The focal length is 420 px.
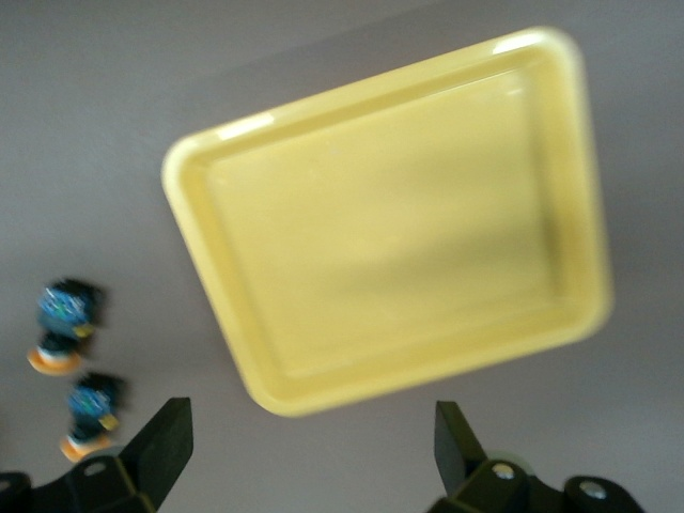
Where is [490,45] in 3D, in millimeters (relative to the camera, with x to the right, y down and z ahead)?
(110, -161, 311)

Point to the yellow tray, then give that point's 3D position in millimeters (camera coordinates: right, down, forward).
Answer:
(395, 224), at (46, -30, 373)

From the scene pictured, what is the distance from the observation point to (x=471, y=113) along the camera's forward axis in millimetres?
348

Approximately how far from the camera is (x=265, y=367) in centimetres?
39.9

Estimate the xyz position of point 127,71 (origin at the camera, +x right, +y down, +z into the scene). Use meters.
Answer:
(-0.177, -0.153, 0.335)

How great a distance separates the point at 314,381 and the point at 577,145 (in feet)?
1.022

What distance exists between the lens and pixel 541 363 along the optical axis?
41.1cm

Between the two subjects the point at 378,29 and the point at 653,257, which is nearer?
the point at 378,29

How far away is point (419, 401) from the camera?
1.383 feet

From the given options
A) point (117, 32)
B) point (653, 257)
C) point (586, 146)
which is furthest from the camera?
point (653, 257)

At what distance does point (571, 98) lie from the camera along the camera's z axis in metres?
0.320

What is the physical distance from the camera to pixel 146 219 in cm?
36.9

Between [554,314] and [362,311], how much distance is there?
180mm

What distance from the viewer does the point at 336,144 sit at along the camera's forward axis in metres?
0.354

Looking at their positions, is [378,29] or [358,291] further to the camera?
[358,291]

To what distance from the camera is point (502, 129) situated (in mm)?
352

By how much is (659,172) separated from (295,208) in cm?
32.3

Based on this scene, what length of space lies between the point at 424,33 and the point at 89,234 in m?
0.338
